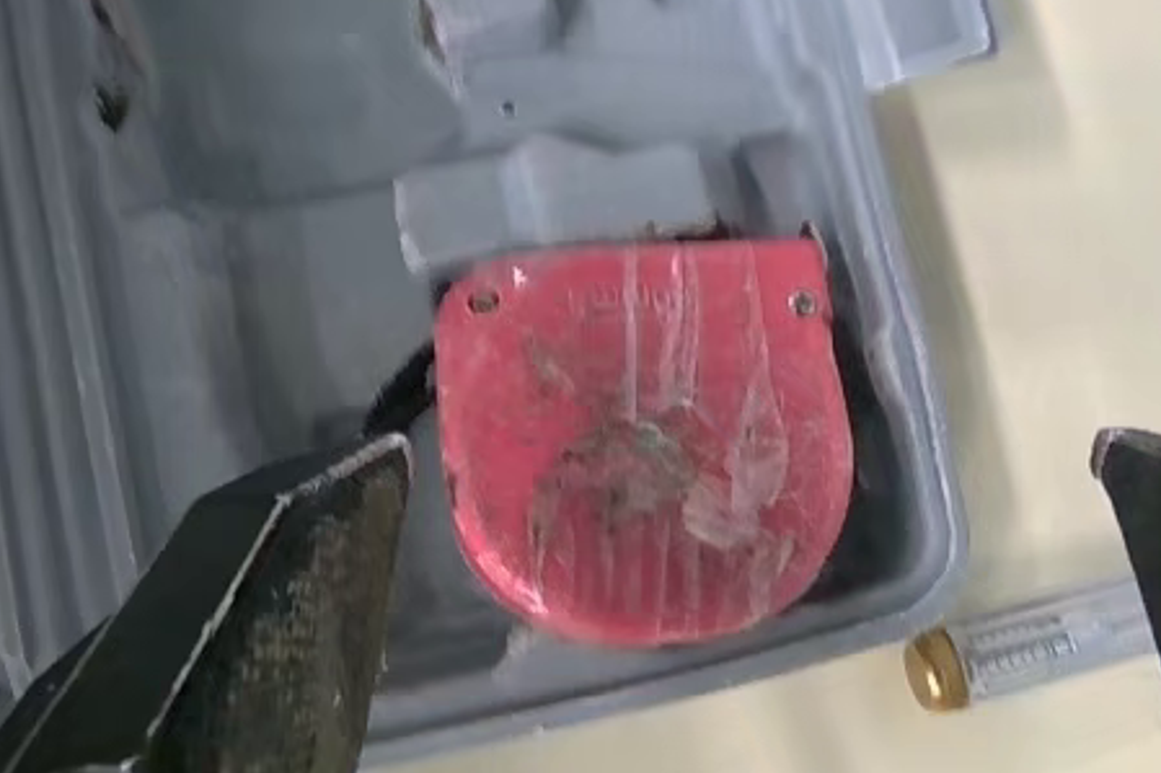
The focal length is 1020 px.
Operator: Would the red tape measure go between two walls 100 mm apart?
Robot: Yes
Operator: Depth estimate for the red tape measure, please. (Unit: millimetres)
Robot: Approx. 147 mm
